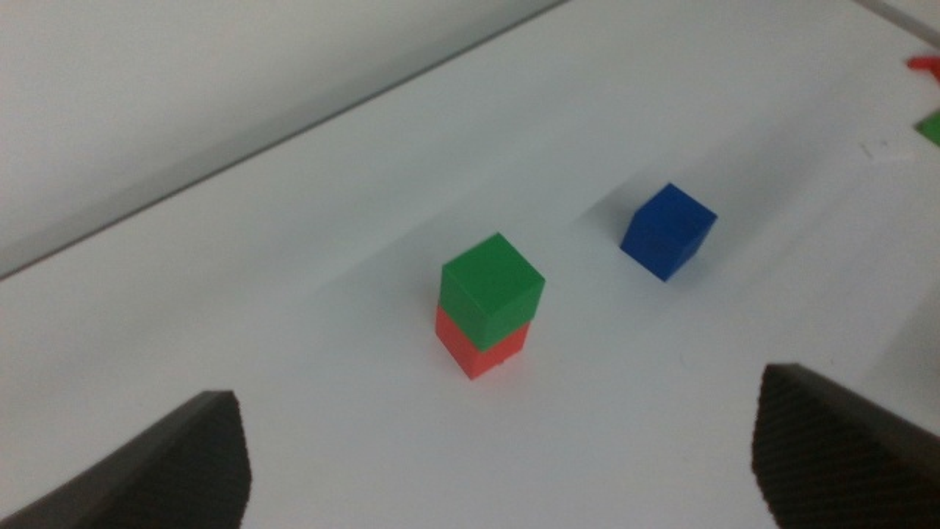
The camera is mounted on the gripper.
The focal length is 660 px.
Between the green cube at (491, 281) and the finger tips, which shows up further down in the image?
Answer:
The finger tips.
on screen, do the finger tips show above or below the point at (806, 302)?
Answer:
Below.
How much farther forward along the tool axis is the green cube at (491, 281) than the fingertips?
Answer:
0.305 metres.
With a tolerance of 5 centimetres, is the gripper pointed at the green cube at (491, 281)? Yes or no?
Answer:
No.
